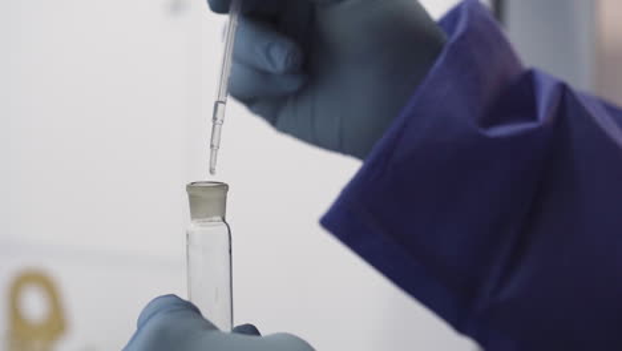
Question: i need the depth for the clear glass vial @ (210, 253)
Report lengths in mm.
Answer: 369

Question: What is the depth value of the spot at pixel (286, 0) in mm?
Answer: 470

Question: Looking at this photo, what's the depth of the spot at pixel (586, 208) in mm?
Answer: 471

